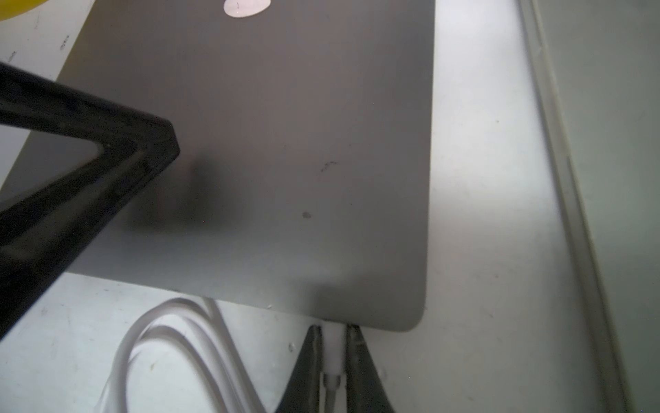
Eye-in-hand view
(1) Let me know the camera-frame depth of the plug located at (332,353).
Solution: I'd say 8.7 centimeters.
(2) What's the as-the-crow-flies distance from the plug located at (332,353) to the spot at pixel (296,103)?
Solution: Straight line: 10.3 centimeters.
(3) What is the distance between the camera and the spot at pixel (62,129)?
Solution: That's 6.8 centimeters.
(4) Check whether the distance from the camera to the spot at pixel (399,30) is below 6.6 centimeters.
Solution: no
